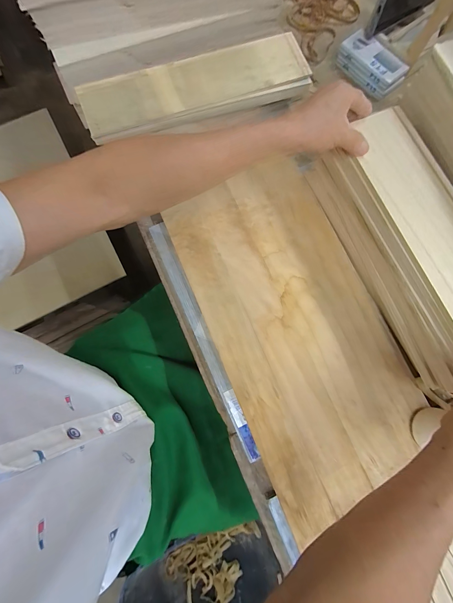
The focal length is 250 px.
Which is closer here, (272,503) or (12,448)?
(12,448)

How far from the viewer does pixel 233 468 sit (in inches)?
16.91

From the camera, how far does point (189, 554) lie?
2.959 feet

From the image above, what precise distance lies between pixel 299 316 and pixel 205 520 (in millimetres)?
374

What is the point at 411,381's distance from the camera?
373 mm

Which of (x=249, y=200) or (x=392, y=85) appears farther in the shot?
(x=392, y=85)

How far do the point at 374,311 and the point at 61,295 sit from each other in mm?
778

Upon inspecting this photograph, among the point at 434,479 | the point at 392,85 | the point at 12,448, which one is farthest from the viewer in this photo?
the point at 392,85

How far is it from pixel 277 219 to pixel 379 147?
0.16 meters

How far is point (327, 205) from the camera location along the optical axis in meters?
0.42

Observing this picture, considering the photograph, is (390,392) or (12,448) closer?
(12,448)

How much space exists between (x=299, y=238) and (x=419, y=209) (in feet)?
0.52

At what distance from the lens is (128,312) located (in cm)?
47.2

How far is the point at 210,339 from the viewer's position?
385 mm

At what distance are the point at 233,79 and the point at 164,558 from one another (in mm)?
1406

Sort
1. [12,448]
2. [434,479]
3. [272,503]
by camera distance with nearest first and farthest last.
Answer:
[12,448] < [434,479] < [272,503]

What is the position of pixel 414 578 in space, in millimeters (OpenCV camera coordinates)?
(132, 194, 174)

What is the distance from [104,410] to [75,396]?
0.131ft

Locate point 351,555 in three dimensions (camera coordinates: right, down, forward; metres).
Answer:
(0.095, 0.193, 0.190)

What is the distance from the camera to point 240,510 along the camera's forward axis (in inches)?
16.57

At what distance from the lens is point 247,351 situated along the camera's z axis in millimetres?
376

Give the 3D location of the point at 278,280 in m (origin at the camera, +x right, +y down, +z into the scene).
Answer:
(0.083, -0.034, 0.399)

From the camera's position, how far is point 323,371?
0.37m
